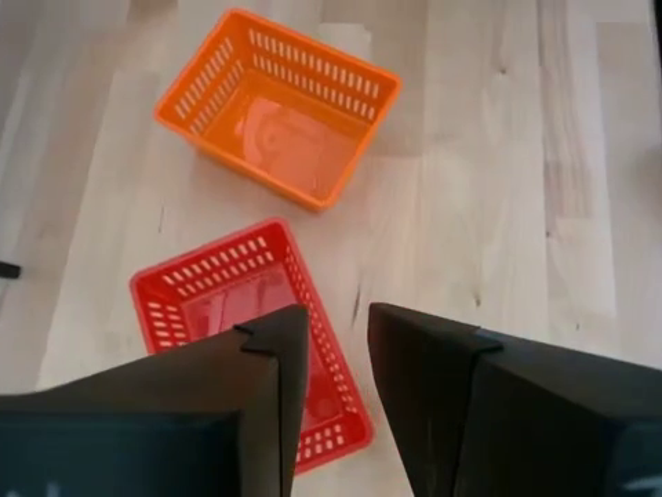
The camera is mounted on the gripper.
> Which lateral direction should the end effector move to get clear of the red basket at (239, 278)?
right
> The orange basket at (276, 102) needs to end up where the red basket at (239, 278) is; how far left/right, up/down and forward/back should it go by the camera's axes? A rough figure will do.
1 inch to the left, 6 inches down, 2 inches back
